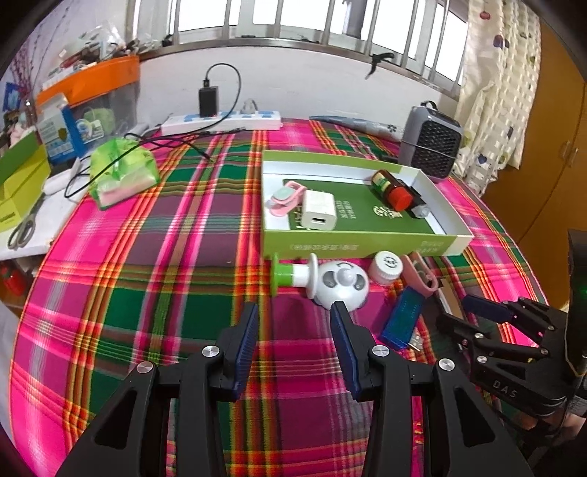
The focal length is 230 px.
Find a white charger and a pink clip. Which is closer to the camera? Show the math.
White charger: at (318, 209), depth ≈ 21.0 cm
Pink clip: at (418, 277), depth ≈ 17.5 cm
Compare the depths: 17.5 < 21.0
Answer: pink clip
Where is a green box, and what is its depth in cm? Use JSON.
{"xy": [449, 236], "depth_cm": 19.3}
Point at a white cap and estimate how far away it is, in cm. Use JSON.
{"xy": [386, 269], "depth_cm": 17.6}
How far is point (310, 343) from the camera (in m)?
0.147
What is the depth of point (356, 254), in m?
0.196
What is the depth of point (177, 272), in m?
0.172
